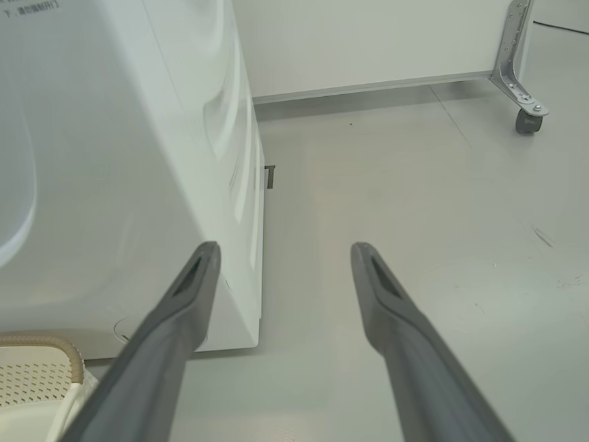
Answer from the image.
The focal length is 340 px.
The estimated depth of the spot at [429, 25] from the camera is 70 cm.
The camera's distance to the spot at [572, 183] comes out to 61 cm.
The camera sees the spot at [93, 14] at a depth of 15 cm.
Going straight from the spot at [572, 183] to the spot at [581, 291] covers 24 cm.
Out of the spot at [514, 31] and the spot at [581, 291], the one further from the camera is the spot at [514, 31].
